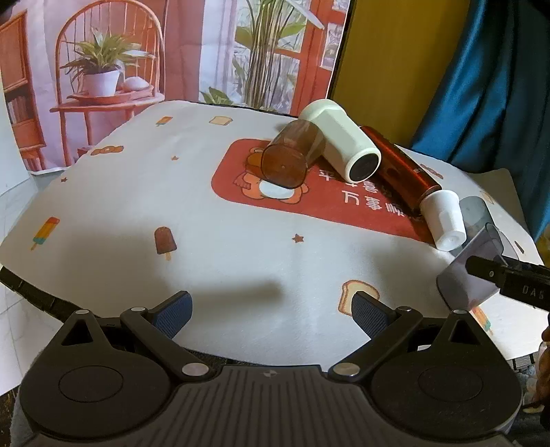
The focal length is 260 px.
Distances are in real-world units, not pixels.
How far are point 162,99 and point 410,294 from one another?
2.595 ft

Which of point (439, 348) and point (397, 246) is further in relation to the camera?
point (397, 246)

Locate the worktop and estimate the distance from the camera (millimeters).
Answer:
[241, 248], 256 millimeters

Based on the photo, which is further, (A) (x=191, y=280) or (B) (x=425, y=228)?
(B) (x=425, y=228)

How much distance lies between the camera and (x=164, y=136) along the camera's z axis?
1.296ft

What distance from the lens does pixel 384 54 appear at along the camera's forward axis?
0.493 m

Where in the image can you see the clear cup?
(462, 286)

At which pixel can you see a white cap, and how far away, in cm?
(443, 220), 28.2 cm

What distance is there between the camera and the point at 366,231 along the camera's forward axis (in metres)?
0.303

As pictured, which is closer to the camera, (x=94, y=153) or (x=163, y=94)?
(x=94, y=153)

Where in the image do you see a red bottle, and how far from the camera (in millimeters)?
[399, 165], 350 millimeters

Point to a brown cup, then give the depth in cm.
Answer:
(289,158), 30.3 cm

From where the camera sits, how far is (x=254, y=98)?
2.238 feet

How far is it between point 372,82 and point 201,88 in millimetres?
483

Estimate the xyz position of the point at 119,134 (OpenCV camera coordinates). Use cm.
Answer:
(-28.1, -18.1, 39.0)

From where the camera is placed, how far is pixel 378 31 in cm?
46.4

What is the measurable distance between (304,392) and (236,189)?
11.31 inches

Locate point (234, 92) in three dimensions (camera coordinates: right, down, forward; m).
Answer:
(-0.108, -0.411, 0.667)

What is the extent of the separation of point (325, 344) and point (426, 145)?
22.62 inches

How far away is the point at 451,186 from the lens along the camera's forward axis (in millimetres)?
449

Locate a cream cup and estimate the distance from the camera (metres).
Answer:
[344,144], 0.337 metres

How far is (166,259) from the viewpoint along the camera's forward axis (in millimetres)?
231

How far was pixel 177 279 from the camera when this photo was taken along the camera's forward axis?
0.719ft
